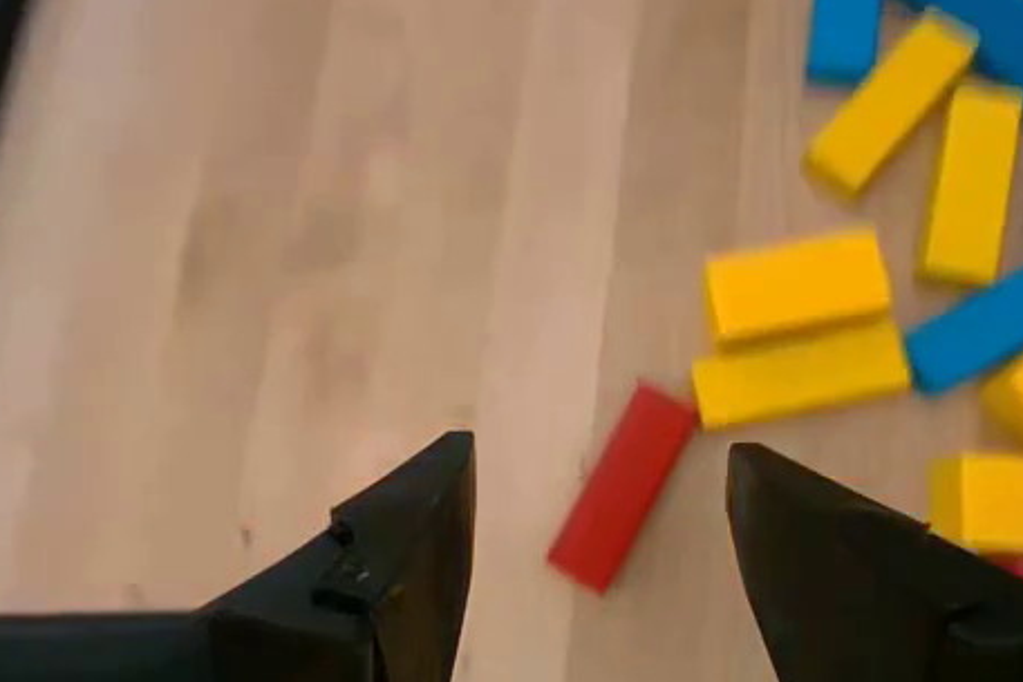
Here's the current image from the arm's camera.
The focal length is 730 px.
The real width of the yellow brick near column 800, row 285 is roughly 0.03 m.
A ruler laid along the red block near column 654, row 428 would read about 0.07 m.
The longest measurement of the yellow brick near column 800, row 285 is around 0.06 m.
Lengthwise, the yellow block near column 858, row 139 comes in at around 0.08 m.
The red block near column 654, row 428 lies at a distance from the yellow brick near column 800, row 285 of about 0.07 m.
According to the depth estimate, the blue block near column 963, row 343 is 0.26 m from the camera.
